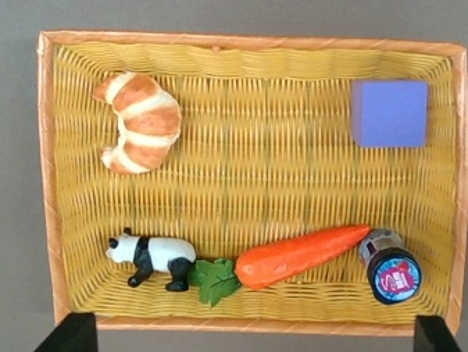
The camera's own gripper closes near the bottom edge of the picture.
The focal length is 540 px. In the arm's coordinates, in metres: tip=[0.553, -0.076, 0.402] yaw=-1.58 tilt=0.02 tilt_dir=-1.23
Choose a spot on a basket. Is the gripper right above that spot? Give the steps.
Basket: at (264, 166)
Spot straight below the gripper: (271, 173)
Offset right in the image ≈ -0.006 m
Offset up in the image ≈ 0.008 m
Image right, in the arm's axes = (cos(yaw), sin(yaw)) = (cos(-1.58), sin(-1.58)) = (-0.009, -1.000)
Image up, in the arm's axes = (-sin(yaw), cos(yaw)) = (1.000, -0.009)
Move = offset right · image right + offset up · image up = -0.006 · (-0.009, -1.000) + 0.008 · (1.000, -0.009) = (0.008, 0.006) m
New position = tip + move = (0.553, -0.076) + (0.008, 0.006) = (0.561, -0.070) m
Length of the move = √(0.008² + 0.006²) = 0.010 m
Lined up (within 0.02 m)? 0.010 < 0.02, so yes
